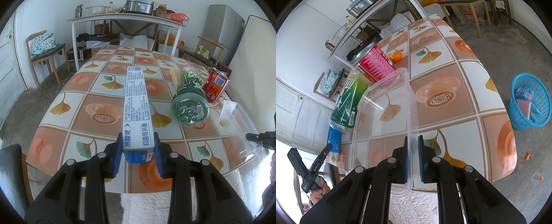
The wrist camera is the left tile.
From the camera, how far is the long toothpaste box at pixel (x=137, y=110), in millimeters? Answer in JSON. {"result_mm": 138}
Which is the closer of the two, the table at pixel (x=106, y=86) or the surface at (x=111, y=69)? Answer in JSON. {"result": "table at pixel (x=106, y=86)"}
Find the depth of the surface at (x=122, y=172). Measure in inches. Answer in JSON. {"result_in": 4.8}
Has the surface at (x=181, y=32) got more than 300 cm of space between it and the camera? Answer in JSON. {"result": false}
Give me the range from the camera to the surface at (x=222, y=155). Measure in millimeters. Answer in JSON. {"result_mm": 146}
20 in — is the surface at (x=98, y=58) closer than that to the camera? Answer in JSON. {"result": true}
